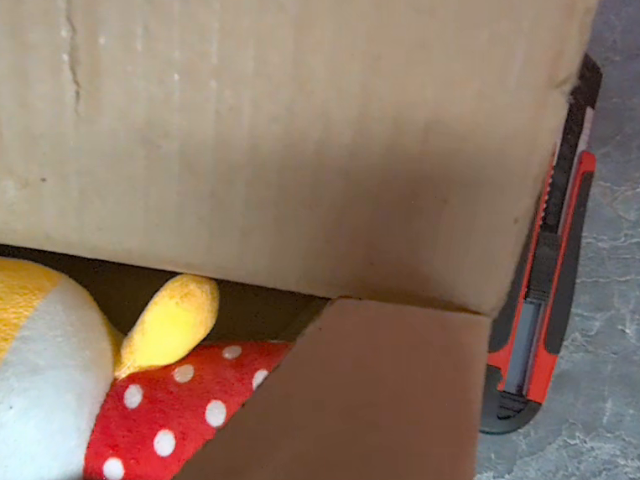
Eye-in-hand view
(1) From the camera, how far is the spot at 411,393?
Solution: 4 inches
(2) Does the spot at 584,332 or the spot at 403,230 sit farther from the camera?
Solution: the spot at 584,332
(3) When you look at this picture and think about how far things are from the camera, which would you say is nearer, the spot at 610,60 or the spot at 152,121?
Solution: the spot at 152,121
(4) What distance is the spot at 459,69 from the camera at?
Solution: 4 inches
